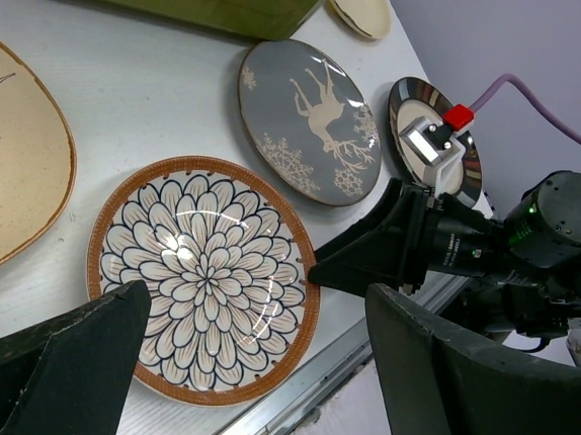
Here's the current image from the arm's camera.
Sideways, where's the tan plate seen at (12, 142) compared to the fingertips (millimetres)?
left by 185
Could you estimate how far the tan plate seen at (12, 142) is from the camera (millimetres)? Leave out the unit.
289
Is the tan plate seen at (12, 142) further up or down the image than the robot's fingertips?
up
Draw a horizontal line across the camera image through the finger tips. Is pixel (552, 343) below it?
yes
